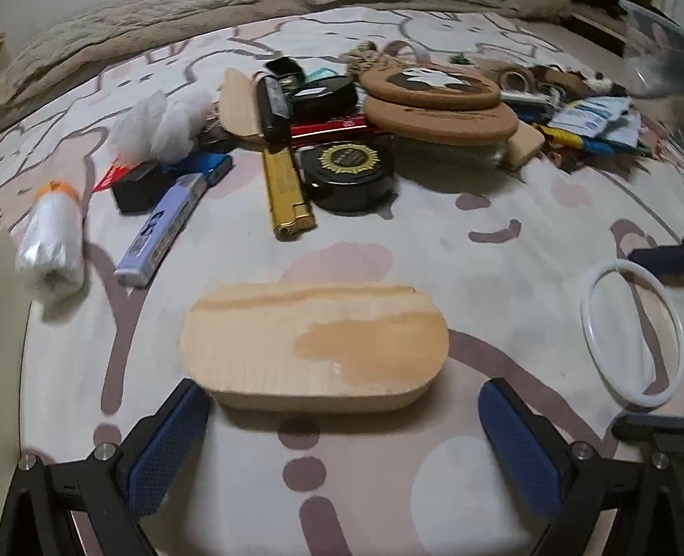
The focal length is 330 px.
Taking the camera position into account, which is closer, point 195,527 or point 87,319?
point 195,527

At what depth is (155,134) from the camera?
0.16 metres

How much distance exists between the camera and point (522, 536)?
0.07 metres

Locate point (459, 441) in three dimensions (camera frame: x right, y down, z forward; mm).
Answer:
(39, 54, 93)

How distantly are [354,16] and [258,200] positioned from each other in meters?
0.56

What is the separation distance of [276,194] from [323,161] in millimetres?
30

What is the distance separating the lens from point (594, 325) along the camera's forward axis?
0.11 metres

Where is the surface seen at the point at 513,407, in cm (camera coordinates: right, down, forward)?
(5.1, 3.8, 8.1)

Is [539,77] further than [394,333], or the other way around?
[539,77]

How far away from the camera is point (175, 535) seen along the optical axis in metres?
0.07

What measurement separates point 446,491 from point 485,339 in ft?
0.19

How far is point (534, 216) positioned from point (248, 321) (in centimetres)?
15.6

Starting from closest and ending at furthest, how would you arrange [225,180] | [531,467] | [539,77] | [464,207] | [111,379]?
[531,467], [111,379], [464,207], [225,180], [539,77]

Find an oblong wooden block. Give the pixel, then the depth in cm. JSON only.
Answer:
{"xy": [315, 347], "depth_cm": 9.3}

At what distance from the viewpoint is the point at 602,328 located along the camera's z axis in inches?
4.44

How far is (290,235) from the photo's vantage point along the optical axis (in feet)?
0.50

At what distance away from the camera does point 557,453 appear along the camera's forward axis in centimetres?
5.9

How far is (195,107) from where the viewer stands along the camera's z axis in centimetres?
18.6

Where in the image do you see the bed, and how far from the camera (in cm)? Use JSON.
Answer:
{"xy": [476, 265], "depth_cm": 13.6}
